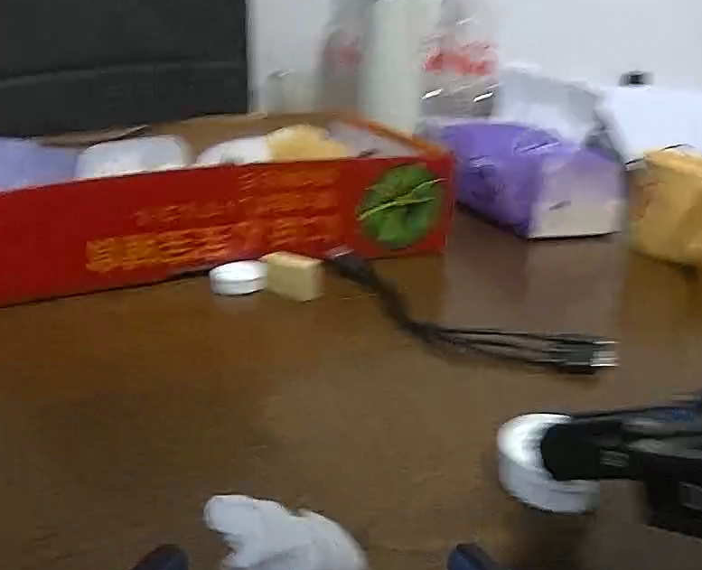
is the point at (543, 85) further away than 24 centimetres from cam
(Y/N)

Y

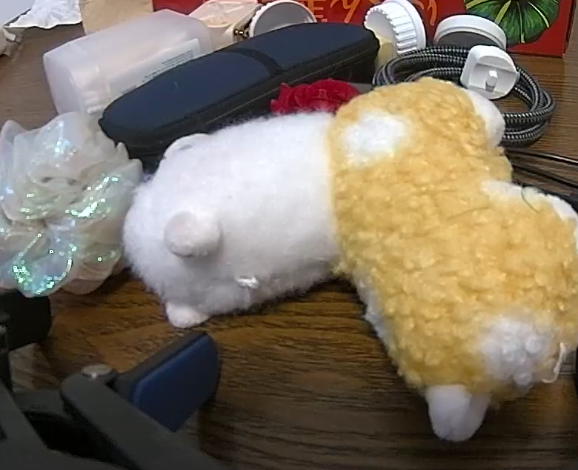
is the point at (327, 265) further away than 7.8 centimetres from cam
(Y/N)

Y

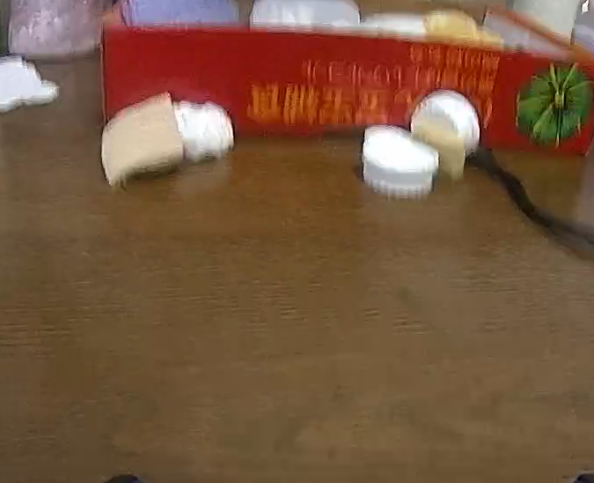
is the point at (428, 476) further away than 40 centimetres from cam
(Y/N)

N

